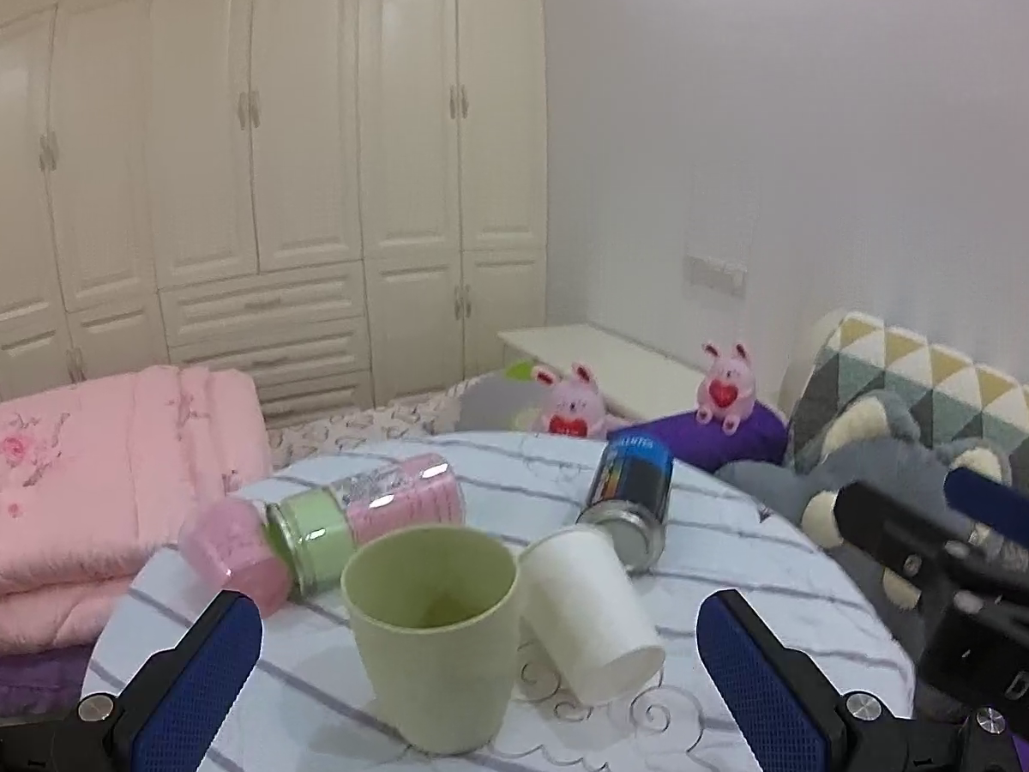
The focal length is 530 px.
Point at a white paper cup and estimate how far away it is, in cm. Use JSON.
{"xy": [580, 604], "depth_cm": 26.9}
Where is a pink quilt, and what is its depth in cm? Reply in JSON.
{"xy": [117, 464], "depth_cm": 85.8}
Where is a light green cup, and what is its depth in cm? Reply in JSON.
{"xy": [432, 596], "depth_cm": 26.9}
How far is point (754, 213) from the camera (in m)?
1.15
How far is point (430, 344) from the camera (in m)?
2.15
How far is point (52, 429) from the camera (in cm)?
95.3
